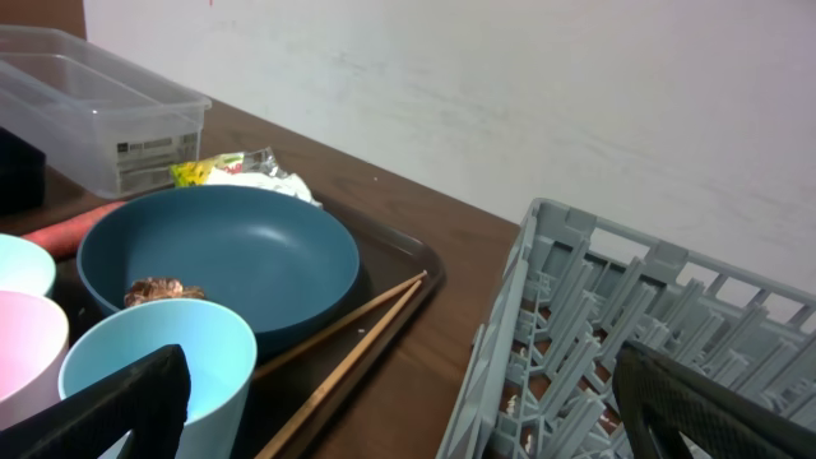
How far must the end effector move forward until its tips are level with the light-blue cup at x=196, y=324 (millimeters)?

105 millimeters

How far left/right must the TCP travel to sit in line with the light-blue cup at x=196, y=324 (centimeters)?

11 centimeters left

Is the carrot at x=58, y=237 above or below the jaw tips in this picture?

above

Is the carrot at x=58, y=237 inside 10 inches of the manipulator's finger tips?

no

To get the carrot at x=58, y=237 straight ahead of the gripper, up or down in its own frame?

down

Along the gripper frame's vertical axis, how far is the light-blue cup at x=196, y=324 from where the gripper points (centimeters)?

7 centimeters down

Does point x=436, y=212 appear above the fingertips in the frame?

yes

